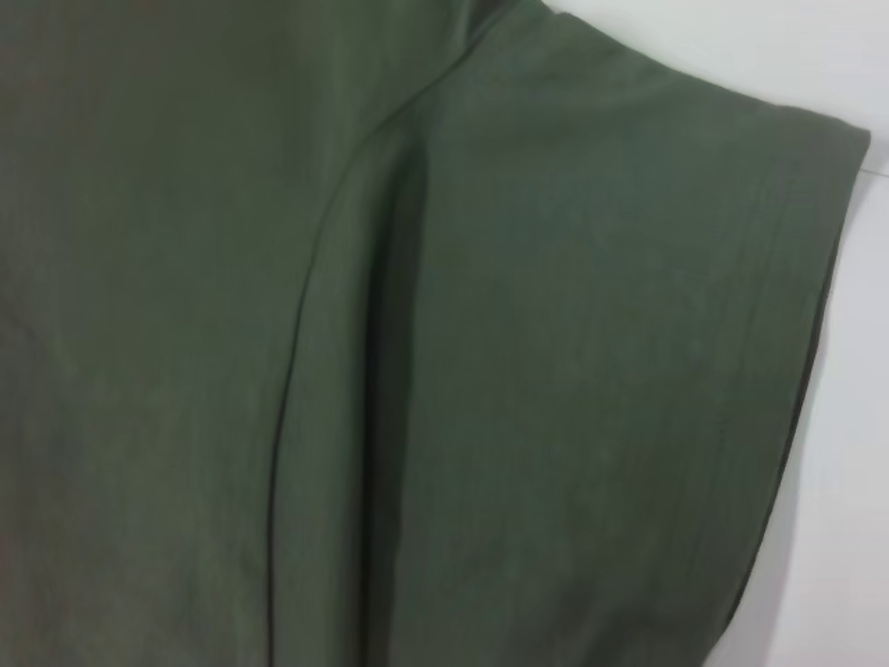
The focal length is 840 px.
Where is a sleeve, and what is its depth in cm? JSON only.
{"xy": [597, 336], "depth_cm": 21.5}
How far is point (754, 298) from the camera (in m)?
0.21
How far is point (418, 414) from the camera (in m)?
0.22
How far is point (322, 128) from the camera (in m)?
0.23
